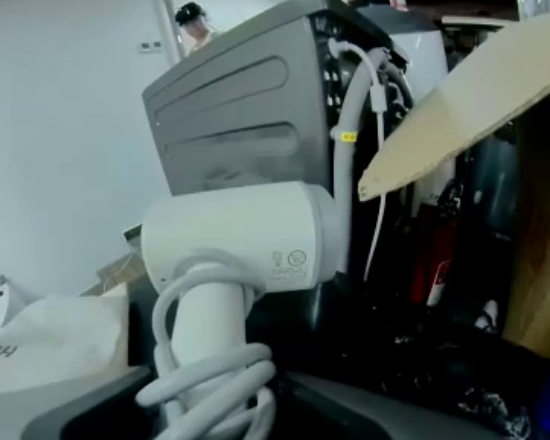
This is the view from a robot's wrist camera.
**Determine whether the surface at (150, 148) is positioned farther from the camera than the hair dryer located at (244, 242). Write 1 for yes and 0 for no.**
1

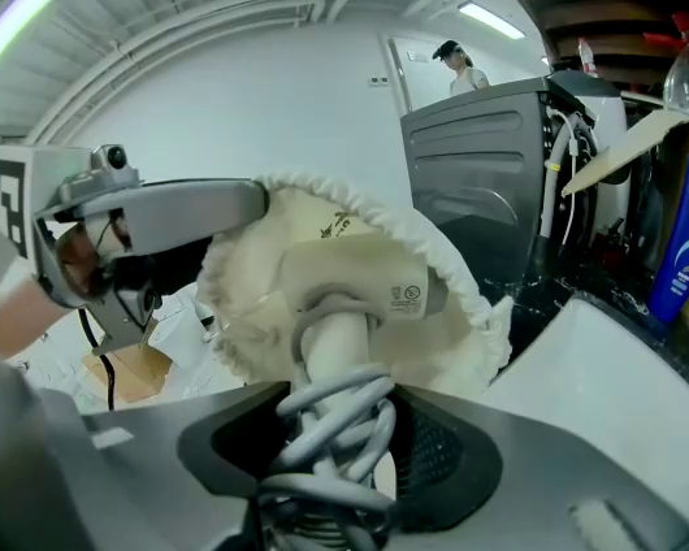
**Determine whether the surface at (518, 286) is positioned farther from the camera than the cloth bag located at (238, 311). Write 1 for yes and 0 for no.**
1

